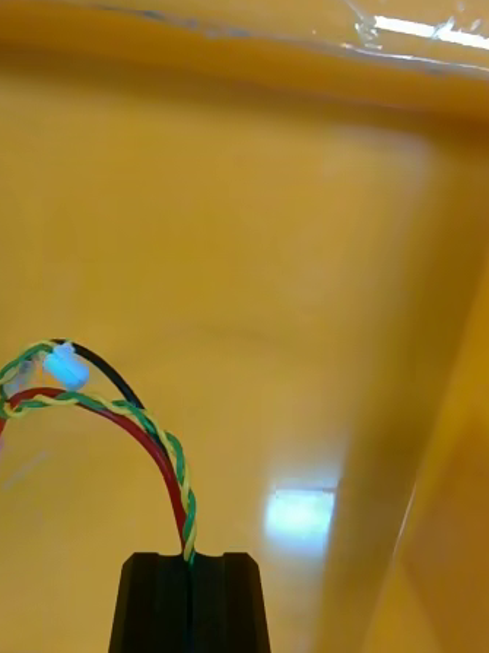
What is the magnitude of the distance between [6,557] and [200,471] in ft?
0.26

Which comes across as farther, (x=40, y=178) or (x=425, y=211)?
(x=425, y=211)

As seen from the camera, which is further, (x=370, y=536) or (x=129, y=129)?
(x=370, y=536)

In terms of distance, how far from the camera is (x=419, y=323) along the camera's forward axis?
7.93 inches

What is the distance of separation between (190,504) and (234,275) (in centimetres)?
8.5

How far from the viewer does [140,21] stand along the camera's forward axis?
0.10 m

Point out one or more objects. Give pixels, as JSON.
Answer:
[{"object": "red-and-yellow cable", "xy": [132, 425]}]

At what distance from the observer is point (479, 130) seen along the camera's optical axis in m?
0.18

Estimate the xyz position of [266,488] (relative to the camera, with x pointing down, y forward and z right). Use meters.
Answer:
(0.059, 0.217, 0.008)

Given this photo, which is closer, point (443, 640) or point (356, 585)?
point (443, 640)

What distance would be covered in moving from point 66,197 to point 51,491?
105mm

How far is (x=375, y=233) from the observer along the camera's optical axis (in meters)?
0.19

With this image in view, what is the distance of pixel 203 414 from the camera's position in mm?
200

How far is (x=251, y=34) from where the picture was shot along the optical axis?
9.8cm

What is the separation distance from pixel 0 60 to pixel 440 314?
0.16 m

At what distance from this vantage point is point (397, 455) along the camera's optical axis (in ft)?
0.73

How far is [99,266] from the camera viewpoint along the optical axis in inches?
6.86

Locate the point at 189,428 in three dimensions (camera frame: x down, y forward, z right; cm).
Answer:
(3.5, 20.2, -1.9)
